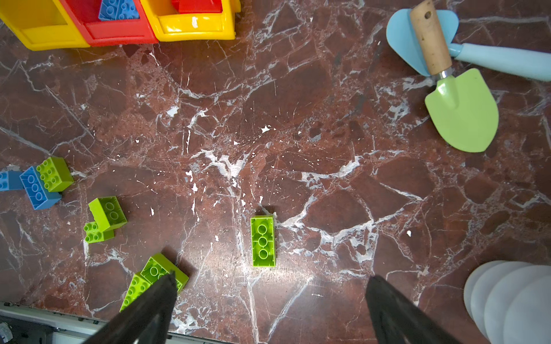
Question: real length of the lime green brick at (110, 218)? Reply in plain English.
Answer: The actual length of the lime green brick at (110, 218) is close to 0.054 meters.

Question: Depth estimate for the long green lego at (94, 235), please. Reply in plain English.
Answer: Looking through the camera, the long green lego at (94, 235) is about 0.309 meters away.

